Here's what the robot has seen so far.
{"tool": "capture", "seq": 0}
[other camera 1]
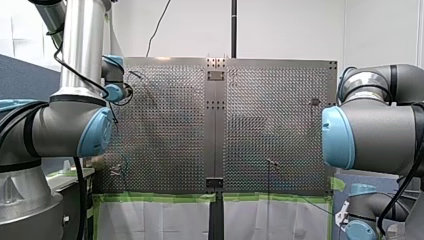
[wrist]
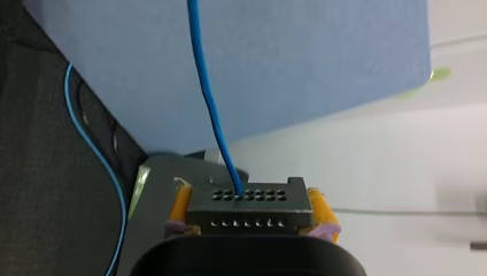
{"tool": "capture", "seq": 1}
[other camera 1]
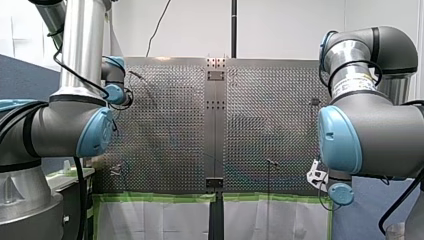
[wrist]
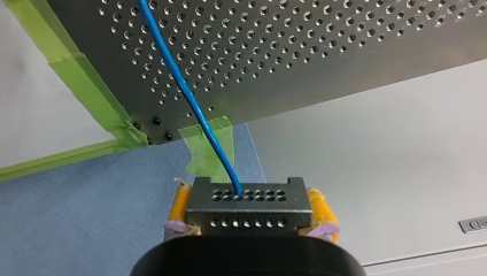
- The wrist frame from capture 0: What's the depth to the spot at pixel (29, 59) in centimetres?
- 61.0 cm
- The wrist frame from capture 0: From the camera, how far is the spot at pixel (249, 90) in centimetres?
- 71.3 cm
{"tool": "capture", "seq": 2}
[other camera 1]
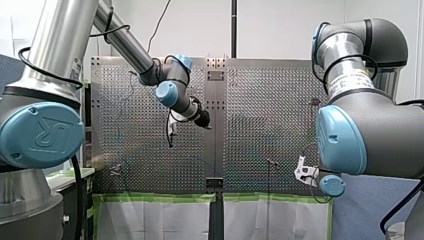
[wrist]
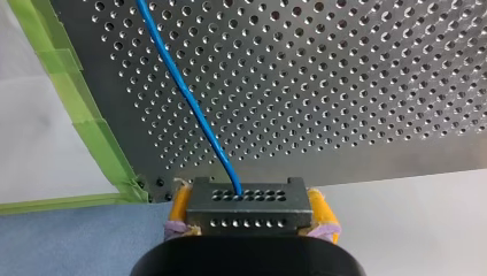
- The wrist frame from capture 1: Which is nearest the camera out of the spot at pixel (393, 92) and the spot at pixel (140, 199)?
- The spot at pixel (140, 199)
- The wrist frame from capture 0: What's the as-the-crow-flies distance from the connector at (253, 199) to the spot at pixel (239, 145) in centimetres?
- 89.3 cm
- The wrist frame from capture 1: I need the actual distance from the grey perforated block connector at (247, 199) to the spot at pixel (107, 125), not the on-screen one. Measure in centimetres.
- 38.3 cm
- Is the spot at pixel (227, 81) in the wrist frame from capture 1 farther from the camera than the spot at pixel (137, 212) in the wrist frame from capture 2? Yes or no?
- No
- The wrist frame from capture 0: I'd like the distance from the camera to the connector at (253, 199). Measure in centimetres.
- 11.6 cm
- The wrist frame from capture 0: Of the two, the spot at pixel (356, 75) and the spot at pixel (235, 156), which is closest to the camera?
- The spot at pixel (356, 75)
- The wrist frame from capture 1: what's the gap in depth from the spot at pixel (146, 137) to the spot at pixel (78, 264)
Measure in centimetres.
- 20.1 cm
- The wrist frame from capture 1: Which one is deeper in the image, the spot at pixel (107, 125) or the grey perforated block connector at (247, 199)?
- The spot at pixel (107, 125)
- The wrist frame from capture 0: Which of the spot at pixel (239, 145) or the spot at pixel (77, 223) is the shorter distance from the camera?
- The spot at pixel (77, 223)
